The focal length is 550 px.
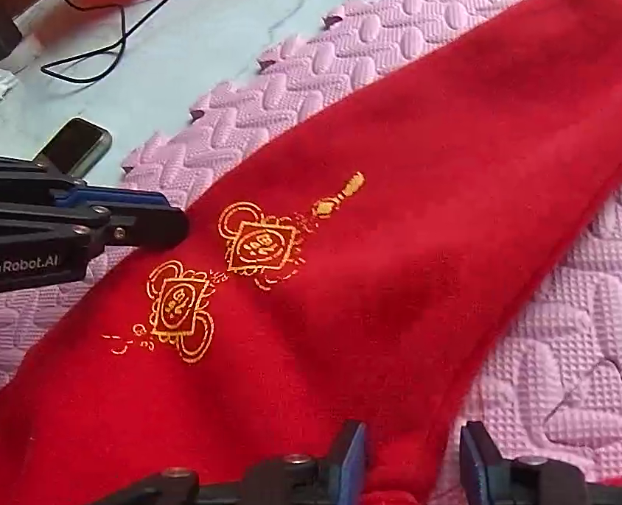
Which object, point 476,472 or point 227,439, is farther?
point 227,439

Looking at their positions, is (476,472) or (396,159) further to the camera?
(396,159)

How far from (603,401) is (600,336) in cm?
2.4

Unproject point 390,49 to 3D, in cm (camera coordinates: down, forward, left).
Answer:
(-12.1, 30.9, -4.3)

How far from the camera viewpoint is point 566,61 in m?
0.228

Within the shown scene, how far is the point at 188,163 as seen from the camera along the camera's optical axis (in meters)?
0.312

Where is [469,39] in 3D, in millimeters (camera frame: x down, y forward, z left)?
(-111, 258, -76)

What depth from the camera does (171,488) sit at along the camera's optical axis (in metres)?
0.086

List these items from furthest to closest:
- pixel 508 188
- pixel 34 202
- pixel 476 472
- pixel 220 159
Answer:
pixel 220 159
pixel 34 202
pixel 508 188
pixel 476 472

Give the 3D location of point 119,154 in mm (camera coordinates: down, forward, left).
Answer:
(-71, 371, 138)

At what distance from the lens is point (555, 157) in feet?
0.645

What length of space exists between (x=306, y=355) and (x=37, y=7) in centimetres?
92.7

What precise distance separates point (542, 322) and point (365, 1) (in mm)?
275

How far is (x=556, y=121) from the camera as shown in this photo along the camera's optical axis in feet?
0.698

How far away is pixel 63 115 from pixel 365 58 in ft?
0.986

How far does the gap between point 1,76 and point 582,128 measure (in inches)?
26.01

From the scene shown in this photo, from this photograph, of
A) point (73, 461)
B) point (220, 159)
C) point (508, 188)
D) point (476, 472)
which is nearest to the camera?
point (476, 472)

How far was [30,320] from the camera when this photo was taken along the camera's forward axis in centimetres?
28.7

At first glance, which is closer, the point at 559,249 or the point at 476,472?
the point at 476,472

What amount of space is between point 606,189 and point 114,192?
208 millimetres

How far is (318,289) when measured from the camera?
209 mm

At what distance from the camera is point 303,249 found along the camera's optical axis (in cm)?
22.6

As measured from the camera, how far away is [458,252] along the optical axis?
18.4cm
